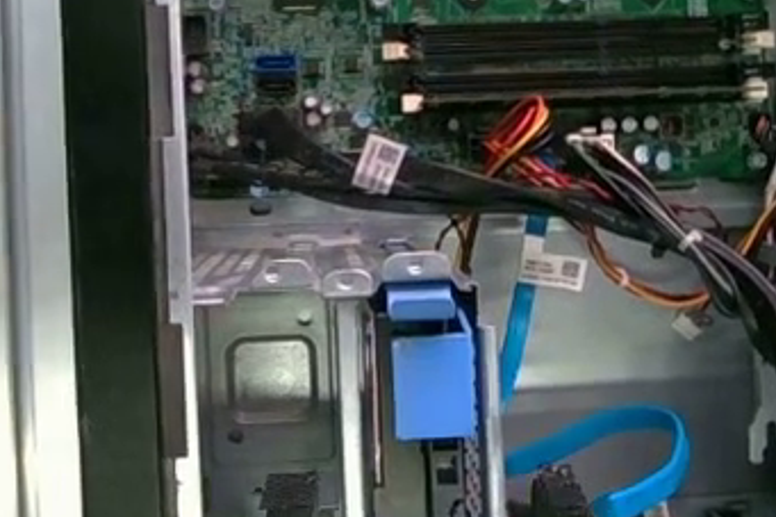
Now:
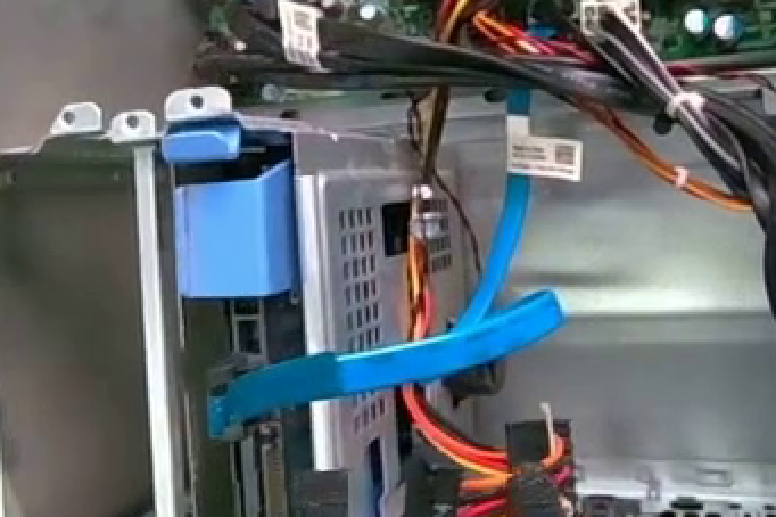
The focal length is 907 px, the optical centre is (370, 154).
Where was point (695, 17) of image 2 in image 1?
[642, 150]
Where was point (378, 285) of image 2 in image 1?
hidden
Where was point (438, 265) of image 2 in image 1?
hidden
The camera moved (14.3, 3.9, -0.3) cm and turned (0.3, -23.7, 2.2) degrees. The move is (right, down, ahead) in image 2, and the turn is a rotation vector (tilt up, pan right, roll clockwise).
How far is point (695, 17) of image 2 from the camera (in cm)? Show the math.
Match in image 1: (642, 150)
Lens distortion: small
Without the rotation = (642, 150) rotated by (-0.3, 23.7, -2.2) degrees = (1141, 133)
Shift in x = 1141 - 695 = 446 px
Pixels from centre = 1141 - 370 = 771 px
Depth = (focal length * move right - pixels from centre * move ahead) / shift = (907 * 14.3 - 771 * (-0.3)) / 446 = (12970.1 - (-231.3)) / 446 = 13201.4 / 446 = 29.6 cm
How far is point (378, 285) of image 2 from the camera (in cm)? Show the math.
Match in image 1: hidden, so can't triangulate
Depth: about 25.3 cm
